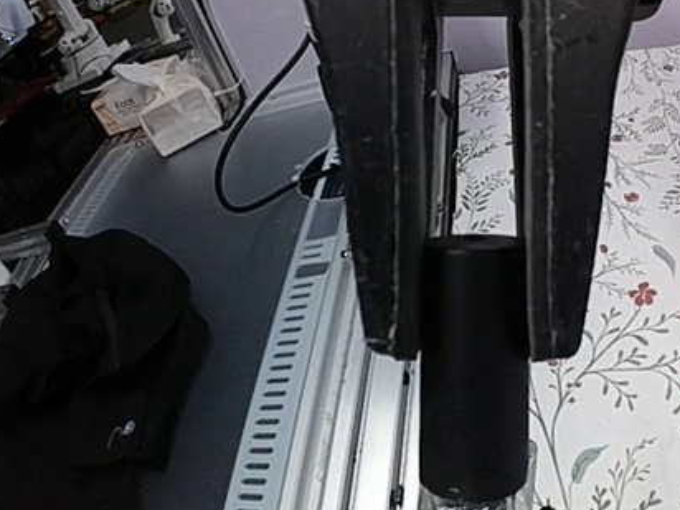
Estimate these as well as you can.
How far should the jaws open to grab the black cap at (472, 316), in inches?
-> 0.6 inches.
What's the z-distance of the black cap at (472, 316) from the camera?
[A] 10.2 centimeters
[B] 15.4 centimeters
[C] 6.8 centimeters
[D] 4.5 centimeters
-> C
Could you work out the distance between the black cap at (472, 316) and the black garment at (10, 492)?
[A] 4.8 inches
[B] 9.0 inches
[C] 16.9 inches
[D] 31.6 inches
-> C
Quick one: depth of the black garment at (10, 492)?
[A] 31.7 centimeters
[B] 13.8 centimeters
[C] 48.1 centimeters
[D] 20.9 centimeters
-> A
